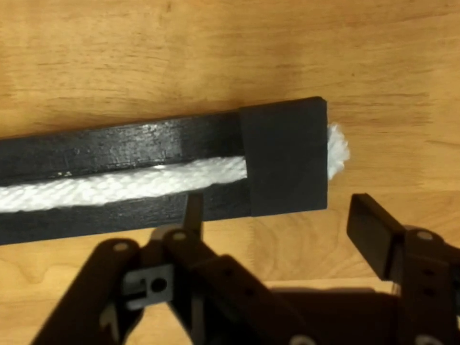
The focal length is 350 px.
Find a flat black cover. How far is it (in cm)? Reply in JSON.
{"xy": [285, 158], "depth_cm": 21.2}
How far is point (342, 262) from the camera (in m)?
0.296
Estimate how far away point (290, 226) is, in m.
0.285
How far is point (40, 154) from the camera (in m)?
0.208
